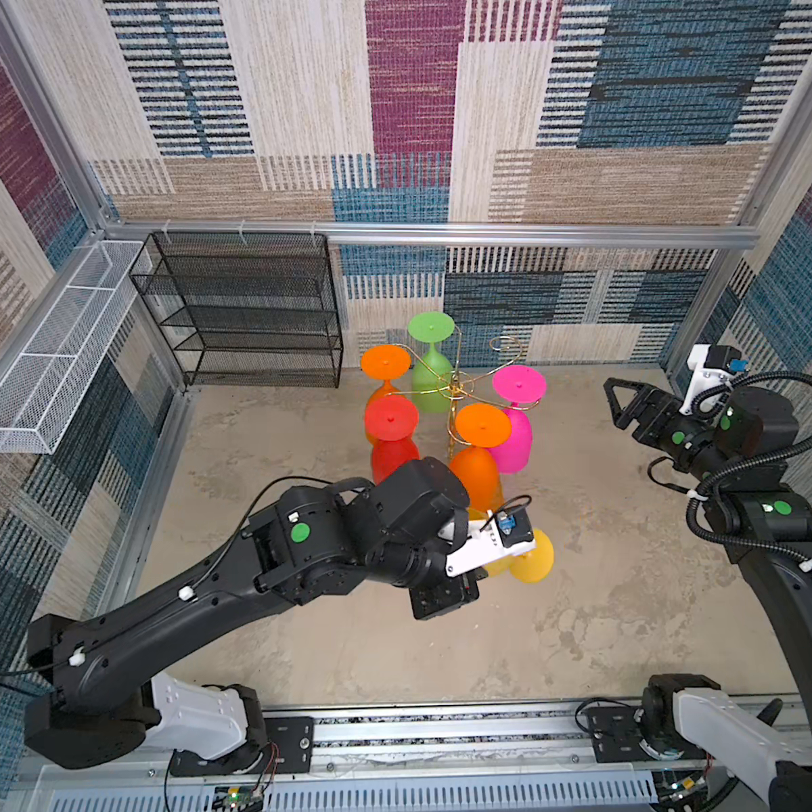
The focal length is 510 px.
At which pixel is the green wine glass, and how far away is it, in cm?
(431, 392), 77.3 cm
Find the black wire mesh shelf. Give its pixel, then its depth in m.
(239, 309), 1.127 m
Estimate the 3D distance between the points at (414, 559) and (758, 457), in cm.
36.3
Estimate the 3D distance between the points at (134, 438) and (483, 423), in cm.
77.5
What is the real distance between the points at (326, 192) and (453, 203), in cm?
23.4
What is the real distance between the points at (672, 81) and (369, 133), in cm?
48.0
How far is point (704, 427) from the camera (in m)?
0.610
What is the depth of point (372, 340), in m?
1.210
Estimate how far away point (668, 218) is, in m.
0.988
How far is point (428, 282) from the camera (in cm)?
109.6
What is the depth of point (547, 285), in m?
1.104
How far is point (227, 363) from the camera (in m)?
1.236
